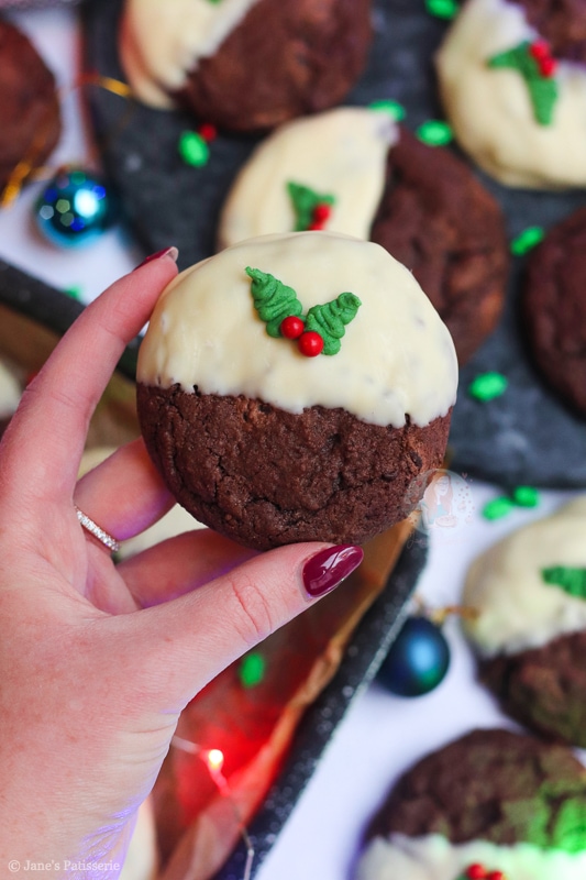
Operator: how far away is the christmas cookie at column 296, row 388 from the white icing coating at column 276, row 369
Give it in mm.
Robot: 6 mm
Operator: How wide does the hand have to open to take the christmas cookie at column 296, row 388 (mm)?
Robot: 76 mm
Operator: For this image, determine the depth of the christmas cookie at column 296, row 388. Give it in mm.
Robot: 290 mm
